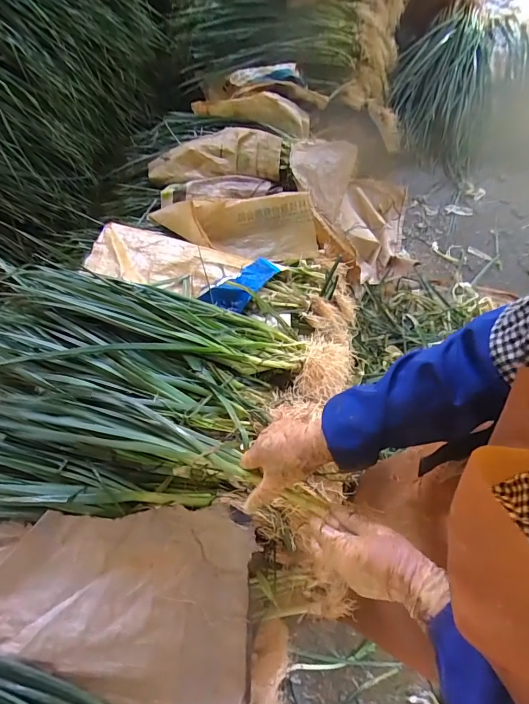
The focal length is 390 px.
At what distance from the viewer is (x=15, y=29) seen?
1124 mm

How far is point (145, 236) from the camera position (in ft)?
3.257

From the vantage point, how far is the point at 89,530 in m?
0.651

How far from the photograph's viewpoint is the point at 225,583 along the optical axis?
638 millimetres

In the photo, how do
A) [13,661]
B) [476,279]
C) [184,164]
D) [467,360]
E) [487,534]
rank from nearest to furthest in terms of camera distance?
1. [487,534]
2. [467,360]
3. [13,661]
4. [184,164]
5. [476,279]

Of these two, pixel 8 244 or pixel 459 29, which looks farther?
pixel 459 29

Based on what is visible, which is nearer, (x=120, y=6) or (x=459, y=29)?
(x=120, y=6)

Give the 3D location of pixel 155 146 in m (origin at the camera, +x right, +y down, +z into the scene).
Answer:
(-0.372, -0.704, 1.323)

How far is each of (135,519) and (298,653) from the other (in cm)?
85.0

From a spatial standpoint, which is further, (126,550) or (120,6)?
(120,6)

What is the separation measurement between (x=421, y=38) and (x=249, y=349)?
193.4 centimetres

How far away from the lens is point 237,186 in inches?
49.16

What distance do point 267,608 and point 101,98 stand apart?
63.54 inches

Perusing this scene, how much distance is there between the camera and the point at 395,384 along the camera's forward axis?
17.18 inches

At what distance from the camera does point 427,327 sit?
1.471 m

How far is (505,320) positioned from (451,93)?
191.5 cm

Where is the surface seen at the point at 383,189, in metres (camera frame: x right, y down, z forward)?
(0.529, -0.724, 1.720)

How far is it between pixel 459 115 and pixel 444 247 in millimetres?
660

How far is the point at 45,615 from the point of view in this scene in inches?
24.77

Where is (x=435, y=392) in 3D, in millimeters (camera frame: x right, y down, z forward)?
(181, 43, 409)

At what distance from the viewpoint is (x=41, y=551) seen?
2.131 ft

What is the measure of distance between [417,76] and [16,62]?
5.517 ft

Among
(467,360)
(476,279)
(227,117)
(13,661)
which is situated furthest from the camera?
(476,279)
